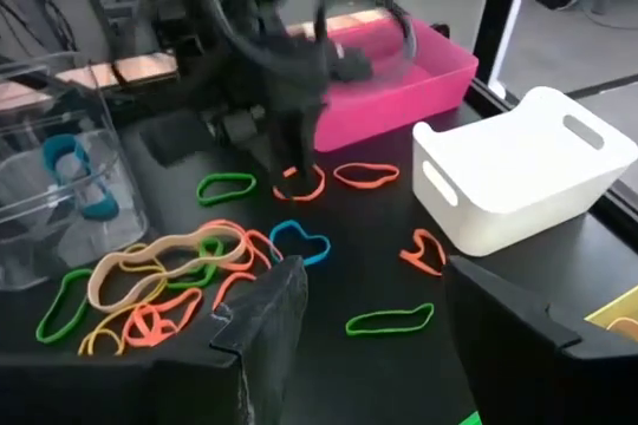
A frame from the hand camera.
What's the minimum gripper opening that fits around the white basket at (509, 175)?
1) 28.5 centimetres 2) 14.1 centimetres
2) 14.1 centimetres

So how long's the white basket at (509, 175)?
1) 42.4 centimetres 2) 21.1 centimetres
2) 21.1 centimetres

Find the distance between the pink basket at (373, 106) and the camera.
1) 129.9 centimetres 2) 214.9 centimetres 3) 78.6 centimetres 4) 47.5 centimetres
4) 47.5 centimetres

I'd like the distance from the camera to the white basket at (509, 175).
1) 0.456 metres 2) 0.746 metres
1) 0.456 metres

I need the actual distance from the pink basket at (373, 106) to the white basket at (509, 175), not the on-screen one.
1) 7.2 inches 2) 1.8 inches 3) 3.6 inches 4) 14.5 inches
1) 7.2 inches

